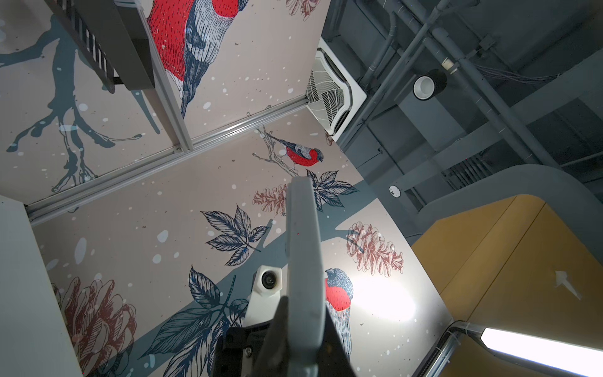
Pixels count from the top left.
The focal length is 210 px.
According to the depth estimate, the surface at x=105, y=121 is 524 mm from the camera.
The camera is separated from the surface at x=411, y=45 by 1646 mm.
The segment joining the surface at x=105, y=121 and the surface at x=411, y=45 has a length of 1955 mm.
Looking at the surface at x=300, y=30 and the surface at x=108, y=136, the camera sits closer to the surface at x=108, y=136.
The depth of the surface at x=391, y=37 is 1803 mm.
